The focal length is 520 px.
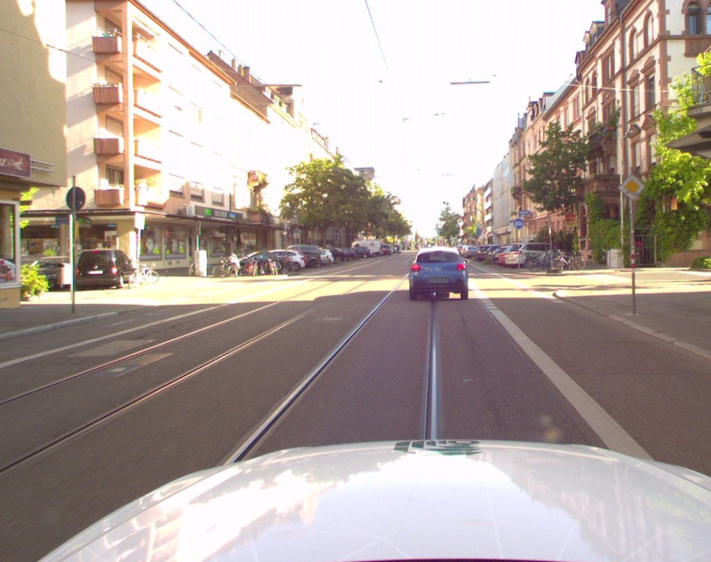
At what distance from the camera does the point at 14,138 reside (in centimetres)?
1413

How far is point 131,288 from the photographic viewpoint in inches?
995

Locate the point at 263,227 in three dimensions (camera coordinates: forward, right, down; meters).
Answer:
(49.18, -7.98, -4.93)

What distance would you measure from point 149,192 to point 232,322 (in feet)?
77.0

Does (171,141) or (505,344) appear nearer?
(505,344)

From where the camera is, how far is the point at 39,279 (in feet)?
64.5

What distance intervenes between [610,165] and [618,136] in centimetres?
265

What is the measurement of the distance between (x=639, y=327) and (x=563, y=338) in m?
2.02

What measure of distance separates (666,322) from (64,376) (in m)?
9.56

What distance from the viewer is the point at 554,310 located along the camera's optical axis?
1155 centimetres

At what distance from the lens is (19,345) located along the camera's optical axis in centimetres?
1020

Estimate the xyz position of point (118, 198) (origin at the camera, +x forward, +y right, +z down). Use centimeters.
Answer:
(3065, -1272, -456)

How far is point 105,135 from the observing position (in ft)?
105

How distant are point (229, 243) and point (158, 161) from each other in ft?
41.4

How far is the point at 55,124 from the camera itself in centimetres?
1547

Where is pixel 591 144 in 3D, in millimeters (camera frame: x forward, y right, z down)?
(35373, 17369, -9872)

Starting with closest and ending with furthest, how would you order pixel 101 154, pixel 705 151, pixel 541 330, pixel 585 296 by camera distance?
pixel 541 330 → pixel 705 151 → pixel 585 296 → pixel 101 154

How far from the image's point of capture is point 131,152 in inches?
1217

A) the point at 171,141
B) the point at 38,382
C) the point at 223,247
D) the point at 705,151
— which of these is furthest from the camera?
the point at 223,247

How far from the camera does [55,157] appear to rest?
1554 cm

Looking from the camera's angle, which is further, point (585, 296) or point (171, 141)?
point (171, 141)

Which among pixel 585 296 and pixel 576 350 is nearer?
pixel 576 350

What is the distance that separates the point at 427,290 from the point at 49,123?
11.2 meters
